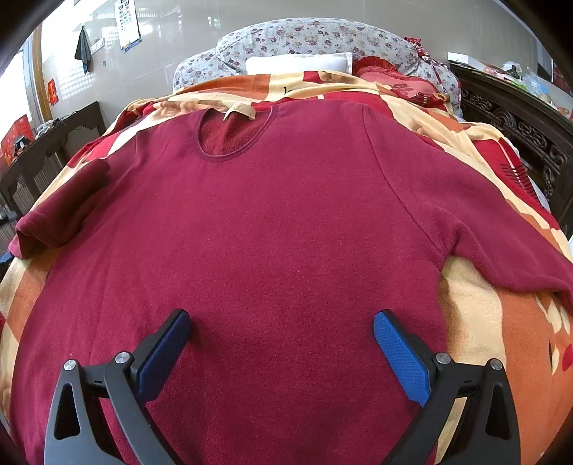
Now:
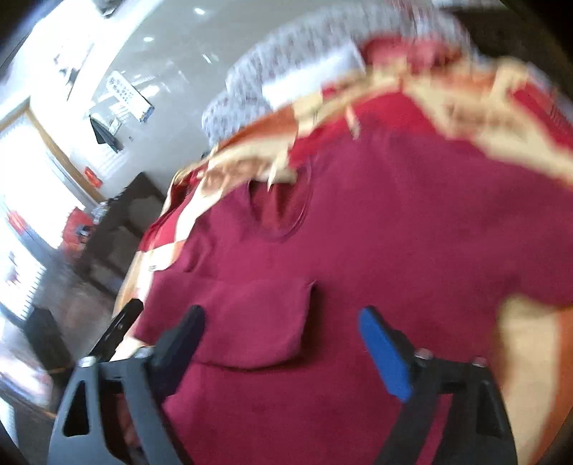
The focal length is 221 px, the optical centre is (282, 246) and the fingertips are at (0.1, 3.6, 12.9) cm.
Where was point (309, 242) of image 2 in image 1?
[250, 163]
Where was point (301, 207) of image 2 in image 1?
[251, 137]
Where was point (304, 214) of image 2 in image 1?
[253, 142]
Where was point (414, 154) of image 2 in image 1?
[379, 125]
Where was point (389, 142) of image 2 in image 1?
[358, 109]
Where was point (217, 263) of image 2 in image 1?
[143, 176]
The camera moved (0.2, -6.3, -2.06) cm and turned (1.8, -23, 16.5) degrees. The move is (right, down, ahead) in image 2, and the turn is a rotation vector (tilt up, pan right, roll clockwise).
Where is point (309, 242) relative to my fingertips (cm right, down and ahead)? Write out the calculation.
In image 1: (250, 163)
Lens distortion: small
Without the rotation = (250, 163) rotated by (-1.8, 23, -16.5) degrees = (317, 170)
Disparity in y = 170 - 242 = -72 px
Pixels from centre = 170 - 246 = -76 px
Depth = (focal length * move down - pixels from centre * move ahead) / disparity = (221 * (-6.3) - (-76) * (-2.06)) / (-72) = (-1392.3 - 156.56) / (-72) = -1548.86 / (-72) = 21.5 cm
Right of the camera = (x - centre x) * depth / focal length = (309 - 282) * 21.5 / 221 = 2.6 cm
Down from the camera = (y - centre y) * depth / focal length = (242 - 246) * 21.5 / 221 = -0.4 cm
Offset = (right, down, depth) - fingertips = (2.6, -0.4, 21.5) - (0.1, 3.6, 12.9) = (2.5, -4.0, 8.6) cm
If I closed now, would that point be between the fingertips? no
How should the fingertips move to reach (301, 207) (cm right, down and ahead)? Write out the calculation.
In image 1: (251, 137)
Lens distortion: too large to triangulate
Estimated depth: about 23.3 cm
Right of the camera = (x - centre x) * depth / focal length = (301 - 282) * 23.3 / 221 = 2.0 cm
Down from the camera = (y - centre y) * depth / focal length = (207 - 246) * 23.3 / 221 = -4.1 cm
Offset = (right, down, depth) - fingertips = (2.0, -4.1, 23.3) - (0.1, 3.6, 12.9) = (1.9, -7.7, 10.4) cm
If I closed now, would that point be between the fingertips? no
